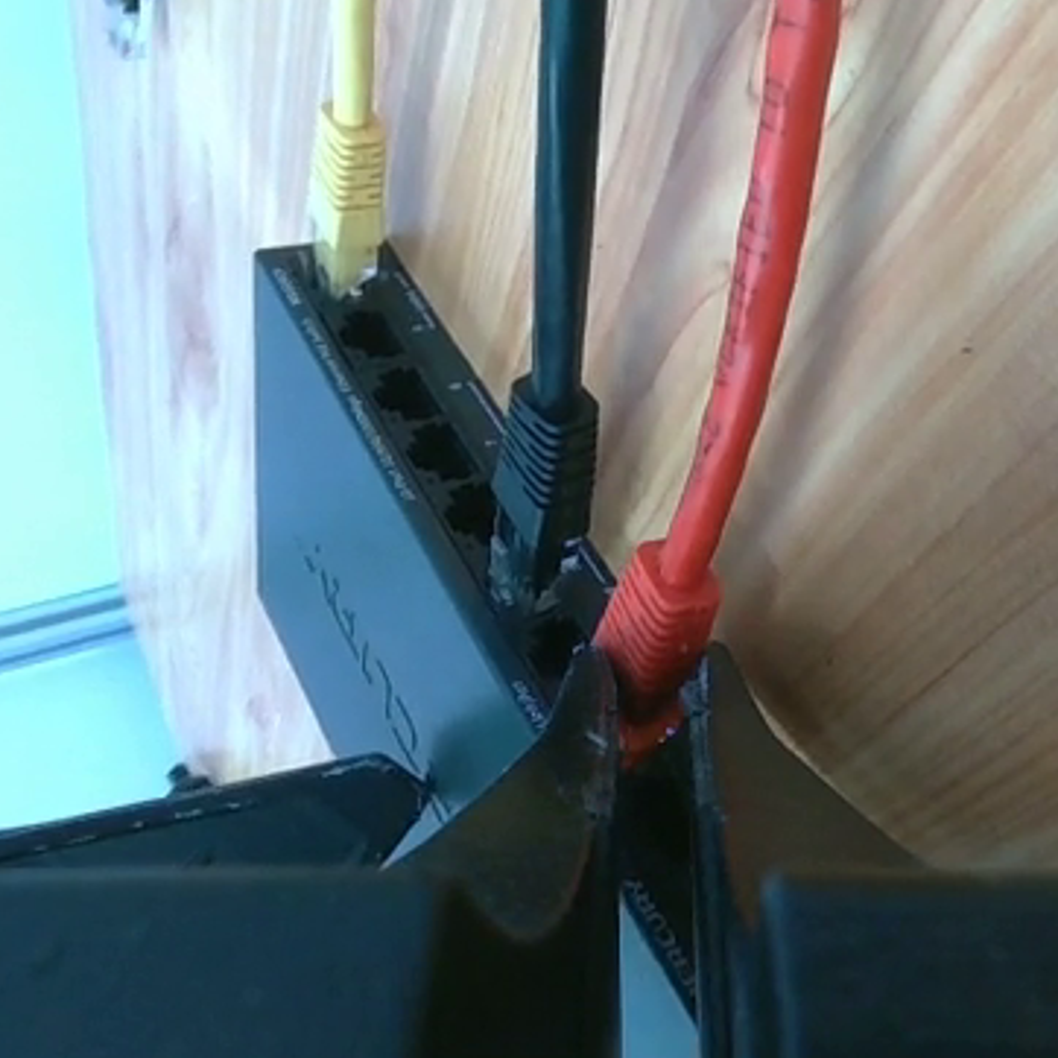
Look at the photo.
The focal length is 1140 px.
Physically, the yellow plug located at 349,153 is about 2.9 cm in length.
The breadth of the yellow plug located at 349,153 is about 1.3 cm.
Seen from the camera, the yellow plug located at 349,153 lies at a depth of 18.8 cm.
